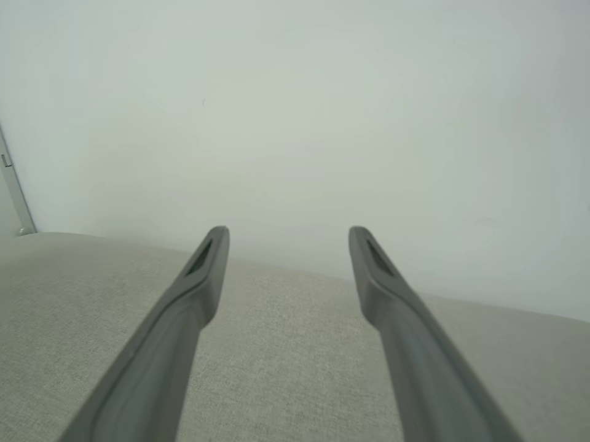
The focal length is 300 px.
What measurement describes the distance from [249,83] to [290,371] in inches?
19.54

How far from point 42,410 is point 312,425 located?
0.239 meters

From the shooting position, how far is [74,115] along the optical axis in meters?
0.693

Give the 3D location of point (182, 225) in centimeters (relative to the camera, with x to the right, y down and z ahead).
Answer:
(-27.7, 1.1, 72.4)

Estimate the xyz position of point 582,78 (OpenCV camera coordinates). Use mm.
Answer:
(429, -212, 435)

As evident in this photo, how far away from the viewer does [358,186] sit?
0.579 m

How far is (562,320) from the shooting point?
0.415 metres

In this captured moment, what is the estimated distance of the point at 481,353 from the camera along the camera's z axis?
1.106 ft

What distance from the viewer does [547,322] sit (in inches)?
15.85

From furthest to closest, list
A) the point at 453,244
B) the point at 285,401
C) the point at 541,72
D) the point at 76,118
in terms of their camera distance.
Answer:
the point at 76,118
the point at 453,244
the point at 541,72
the point at 285,401

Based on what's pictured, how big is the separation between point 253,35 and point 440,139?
378 mm

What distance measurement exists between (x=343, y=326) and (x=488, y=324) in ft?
0.625

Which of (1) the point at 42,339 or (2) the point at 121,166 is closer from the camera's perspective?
(1) the point at 42,339

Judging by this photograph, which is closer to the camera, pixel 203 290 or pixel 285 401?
pixel 203 290

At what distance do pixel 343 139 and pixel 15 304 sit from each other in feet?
1.840

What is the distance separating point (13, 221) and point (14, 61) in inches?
17.80

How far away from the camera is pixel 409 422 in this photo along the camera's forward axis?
6.3 centimetres

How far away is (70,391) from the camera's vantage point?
0.266 meters

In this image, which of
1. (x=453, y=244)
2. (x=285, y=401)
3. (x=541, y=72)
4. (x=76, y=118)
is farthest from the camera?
(x=76, y=118)

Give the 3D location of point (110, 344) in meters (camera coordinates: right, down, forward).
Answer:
(-0.204, 0.137, 0.319)

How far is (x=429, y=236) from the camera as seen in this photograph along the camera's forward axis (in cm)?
57.8

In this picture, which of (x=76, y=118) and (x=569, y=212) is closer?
(x=569, y=212)

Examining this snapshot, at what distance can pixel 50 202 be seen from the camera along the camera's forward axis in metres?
0.831
